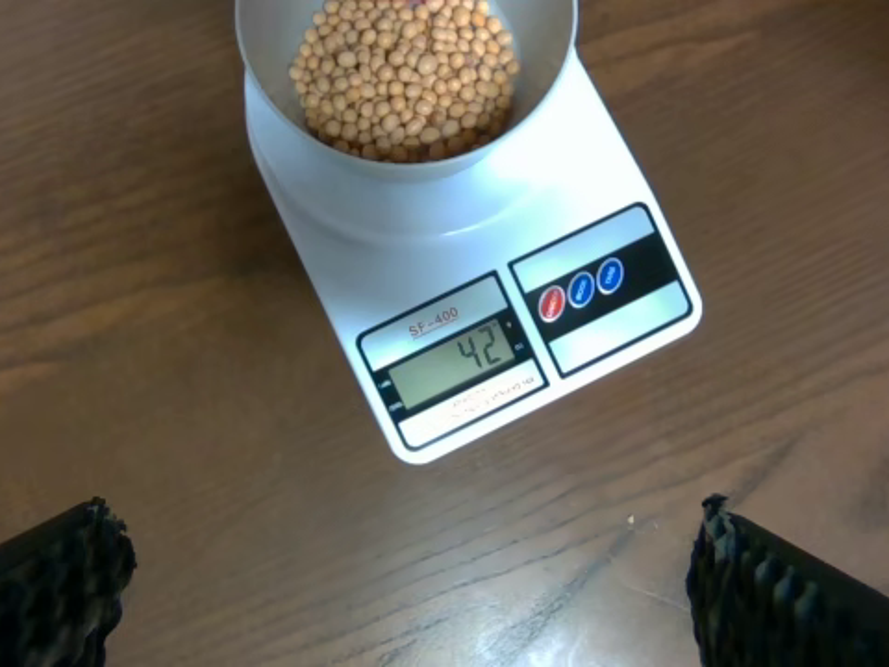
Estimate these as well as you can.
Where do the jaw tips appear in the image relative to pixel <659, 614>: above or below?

The jaw tips appear above pixel <659, 614> in the image.

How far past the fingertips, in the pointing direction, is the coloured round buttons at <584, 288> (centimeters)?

The forward offset of the coloured round buttons at <584, 288> from the gripper's fingertips along the tool axis is 17.3 cm.

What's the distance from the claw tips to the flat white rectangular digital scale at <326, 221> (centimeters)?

From the fingertips, the distance to the flat white rectangular digital scale at <326, 221> comes to 17.7 cm.

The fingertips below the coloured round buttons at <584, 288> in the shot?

Yes.

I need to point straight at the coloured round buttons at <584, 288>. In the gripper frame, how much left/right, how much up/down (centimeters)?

The sideways and vertical offset from the gripper's axis to the coloured round buttons at <584, 288> is 7.4 cm right and 2.5 cm down.

